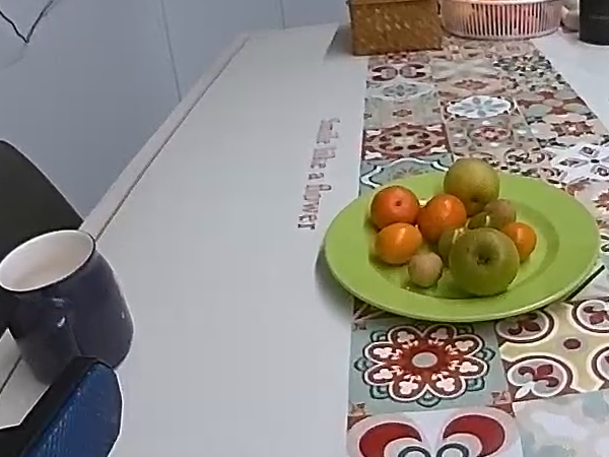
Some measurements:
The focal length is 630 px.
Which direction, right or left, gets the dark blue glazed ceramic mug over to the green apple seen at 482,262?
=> right
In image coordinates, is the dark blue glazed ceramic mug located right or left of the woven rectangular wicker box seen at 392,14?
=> left
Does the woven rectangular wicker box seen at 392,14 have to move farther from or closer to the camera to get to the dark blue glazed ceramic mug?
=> closer
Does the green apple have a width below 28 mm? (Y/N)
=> N
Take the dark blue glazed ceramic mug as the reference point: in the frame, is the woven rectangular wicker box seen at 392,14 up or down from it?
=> up
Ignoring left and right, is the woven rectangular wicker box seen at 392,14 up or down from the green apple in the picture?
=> up
